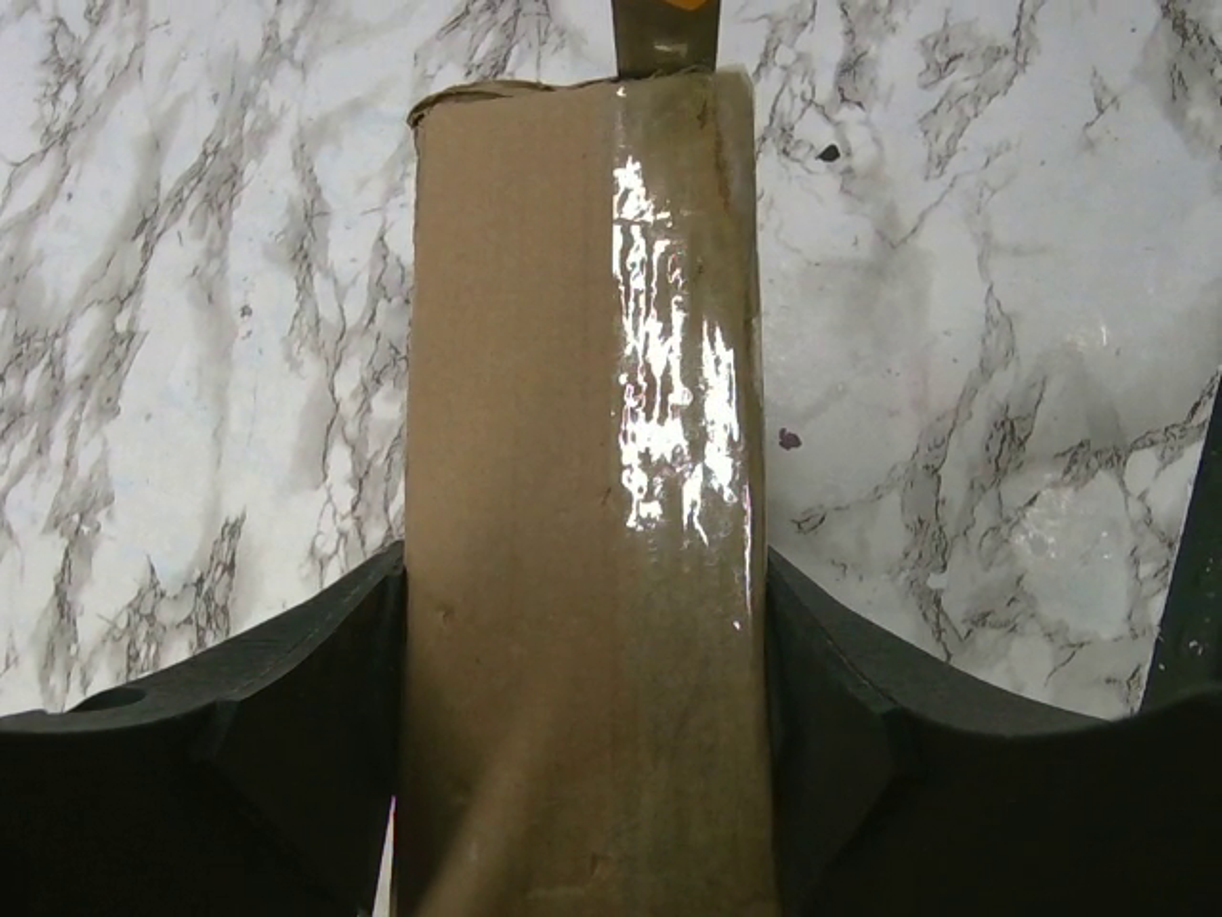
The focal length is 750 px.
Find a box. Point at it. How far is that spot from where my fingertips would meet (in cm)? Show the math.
Where the fingertips would meet: pixel (583, 562), depth ≈ 14.9 cm
Box: pixel (587, 726), depth ≈ 11.7 cm
Forward = object depth - fingertip depth = 11.7 - 14.9 = -3.2 cm
Right of the fingertips ≈ 0.2 cm
Down from the fingertips ≈ 2.2 cm
Total distance = √(forward² + right² + down²) = √((-3.2)² + 0.2² + 2.2²) = 3.9 cm
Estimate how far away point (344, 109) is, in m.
0.383
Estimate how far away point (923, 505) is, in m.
0.282
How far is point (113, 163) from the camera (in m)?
0.418
